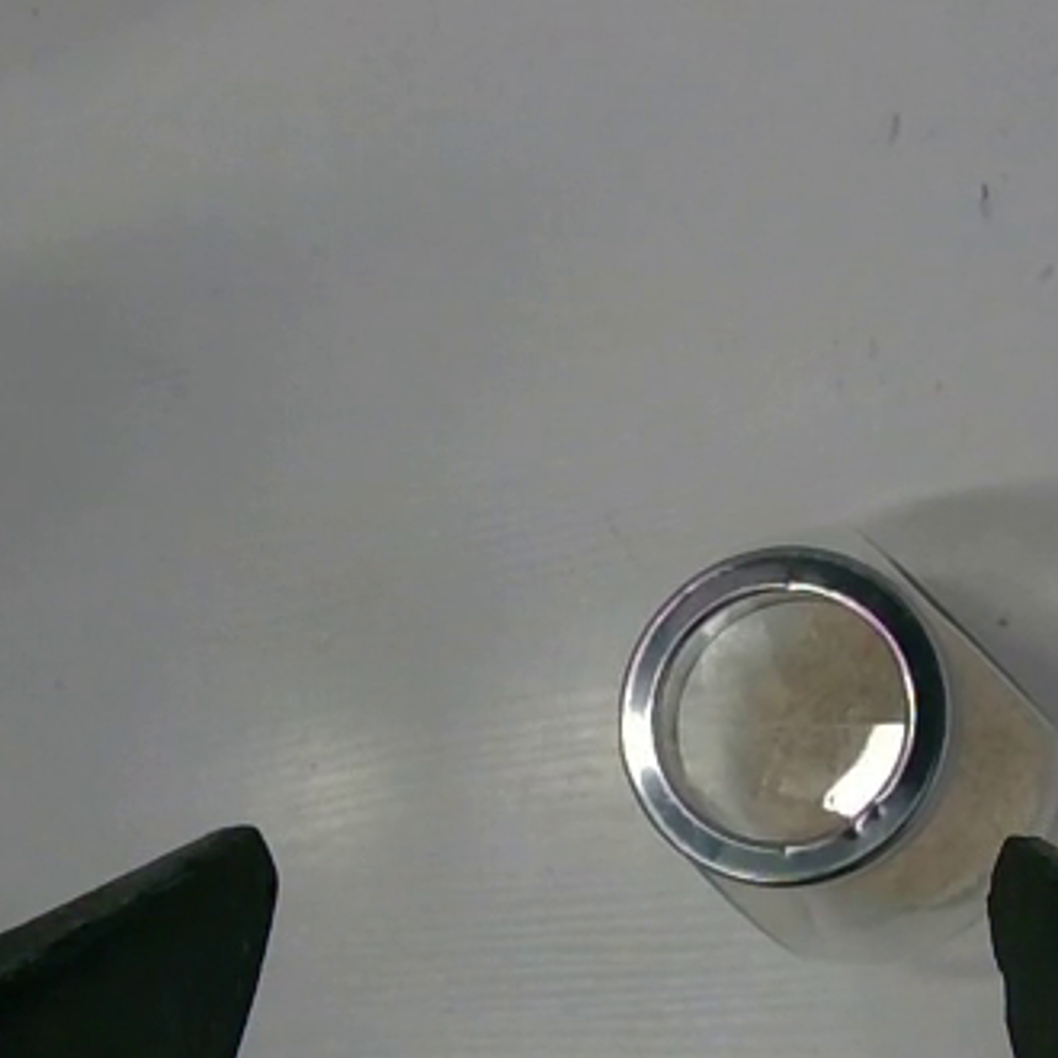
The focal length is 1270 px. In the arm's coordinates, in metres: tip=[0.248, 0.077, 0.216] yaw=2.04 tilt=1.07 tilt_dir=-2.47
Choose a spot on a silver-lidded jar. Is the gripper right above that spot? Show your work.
Silver-lidded jar: at (831, 751)
Going straight down, the gripper lands at: (830, 878)
Error right in the picture ≈ 0.001 m
Error up in the picture ≈ 0.024 m
Picture right, in the arm's axes = (cos(yaw), sin(yaw)) = (cos(2.04), sin(2.04)) = (-0.452, 0.892)
Picture up, in the arm's axes = (-sin(yaw), cos(yaw)) = (-0.892, -0.452)
Move = error right × picture right + error up × picture up = 0.001 × (-0.452, 0.892) + 0.024 × (-0.892, -0.452) = (-0.022, -0.010) m
Goal = tip + move = (0.248, 0.077) + (-0.022, -0.010) = (0.226, 0.067) m
Length of the move = √((-0.022)² + (-0.010)²) = 0.024 m
Lined up (within 0.02 m)? 0.024 ≥ 0.02, so no
